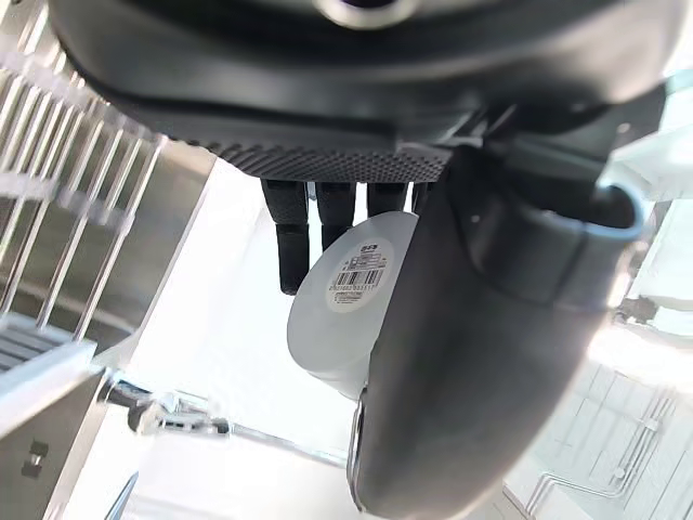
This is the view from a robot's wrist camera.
[request] Estimate the distance between the camera and the spot at pixel (x=10, y=157). Give it in cm.
[reply] 21.1 cm
[request] Camera-to-spot at pixel (x=110, y=79) range? Give it in cm.
[reply] 4.4 cm
[request] When you look at this photo, can you tell me which of the two, the spot at pixel (x=566, y=15) or the spot at pixel (x=94, y=137), is positioned farther away from the camera that took it?
[reply] The spot at pixel (x=94, y=137)
[request] In terms of depth, which comes first from the camera: the spot at pixel (x=446, y=299) or the spot at pixel (x=104, y=345)?
[reply] The spot at pixel (x=446, y=299)
[request] Camera distance of the spot at pixel (x=573, y=219)? Give it in cm.
[reply] 4.3 cm
[request] How far is the spot at pixel (x=94, y=137) from the spot at pixel (x=104, y=345)? Give it in cm.
[reply] 24.7 cm
